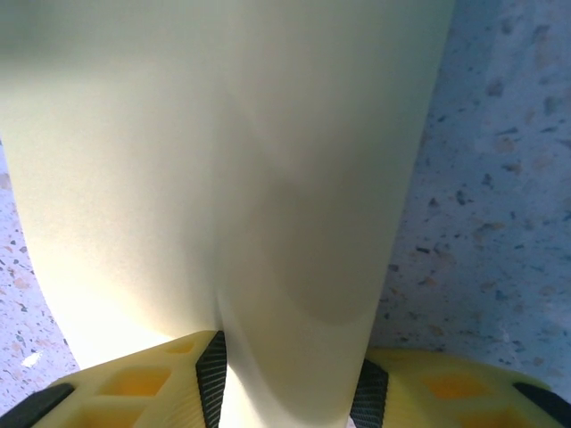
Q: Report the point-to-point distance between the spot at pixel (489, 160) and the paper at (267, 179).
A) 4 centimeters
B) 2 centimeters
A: A
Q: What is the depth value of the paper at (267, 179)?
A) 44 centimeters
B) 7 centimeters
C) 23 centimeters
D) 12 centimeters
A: B
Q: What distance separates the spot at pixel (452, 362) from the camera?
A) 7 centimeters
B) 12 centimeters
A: A
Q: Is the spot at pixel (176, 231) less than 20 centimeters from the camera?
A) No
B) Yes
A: B
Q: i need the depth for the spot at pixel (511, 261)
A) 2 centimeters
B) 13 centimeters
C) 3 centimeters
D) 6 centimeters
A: D
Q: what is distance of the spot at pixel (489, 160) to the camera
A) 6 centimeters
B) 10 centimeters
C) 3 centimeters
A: A
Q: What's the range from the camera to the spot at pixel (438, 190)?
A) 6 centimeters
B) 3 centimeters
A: A
